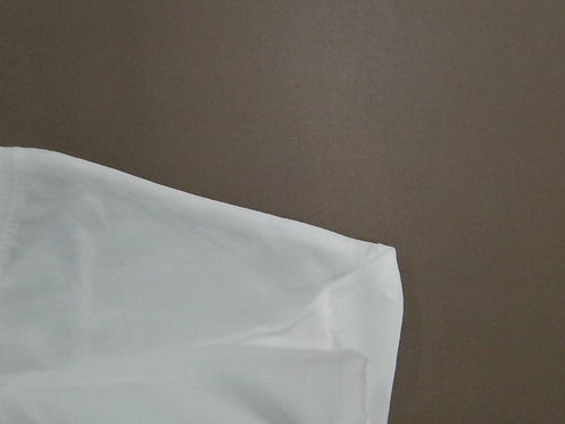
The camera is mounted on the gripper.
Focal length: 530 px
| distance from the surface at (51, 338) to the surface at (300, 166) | 14 cm |
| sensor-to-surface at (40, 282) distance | 24 cm |
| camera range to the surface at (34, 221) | 24 cm |
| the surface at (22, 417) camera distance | 22 cm |
